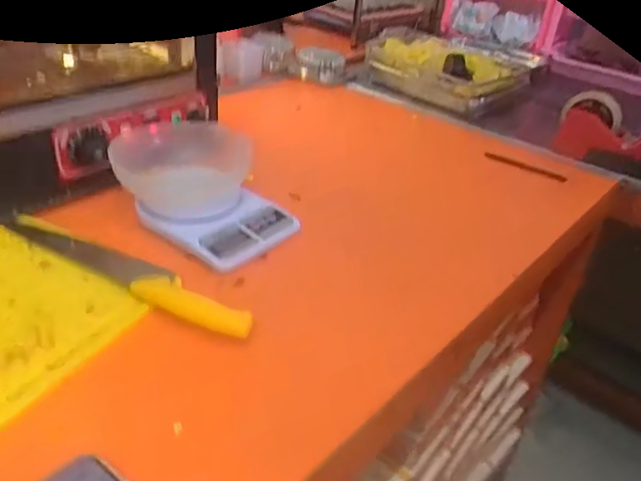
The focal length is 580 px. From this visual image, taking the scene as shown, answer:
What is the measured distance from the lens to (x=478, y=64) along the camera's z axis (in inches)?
43.44

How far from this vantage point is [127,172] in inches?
27.67

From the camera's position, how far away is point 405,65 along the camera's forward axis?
3.863ft

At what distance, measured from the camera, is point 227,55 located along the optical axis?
1.182m

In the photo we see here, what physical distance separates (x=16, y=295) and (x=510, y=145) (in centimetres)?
83.6

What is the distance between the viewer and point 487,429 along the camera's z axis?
100.3 cm

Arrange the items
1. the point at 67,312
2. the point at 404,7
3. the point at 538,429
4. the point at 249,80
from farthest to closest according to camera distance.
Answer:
the point at 404,7
the point at 538,429
the point at 249,80
the point at 67,312

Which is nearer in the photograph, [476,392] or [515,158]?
[476,392]

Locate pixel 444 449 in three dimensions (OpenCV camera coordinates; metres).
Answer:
(0.183, 0.308, 0.850)

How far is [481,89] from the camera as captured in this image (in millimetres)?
1090

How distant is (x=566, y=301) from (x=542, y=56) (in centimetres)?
61.1

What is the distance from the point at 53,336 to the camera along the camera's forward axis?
528mm

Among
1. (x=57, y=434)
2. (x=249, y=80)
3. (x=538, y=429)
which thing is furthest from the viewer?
(x=538, y=429)

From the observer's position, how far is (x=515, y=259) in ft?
2.165

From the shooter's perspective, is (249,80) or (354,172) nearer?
(354,172)

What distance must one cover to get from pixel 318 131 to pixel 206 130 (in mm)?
214

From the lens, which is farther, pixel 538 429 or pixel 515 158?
pixel 538 429

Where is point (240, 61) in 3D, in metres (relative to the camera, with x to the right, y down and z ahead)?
(-0.162, -0.363, 1.173)

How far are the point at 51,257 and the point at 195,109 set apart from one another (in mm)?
312

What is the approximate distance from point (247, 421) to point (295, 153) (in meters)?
0.479

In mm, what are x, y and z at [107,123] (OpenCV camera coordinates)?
(-276, -152, 748)

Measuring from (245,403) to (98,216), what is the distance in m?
0.325

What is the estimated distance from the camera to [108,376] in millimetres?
512
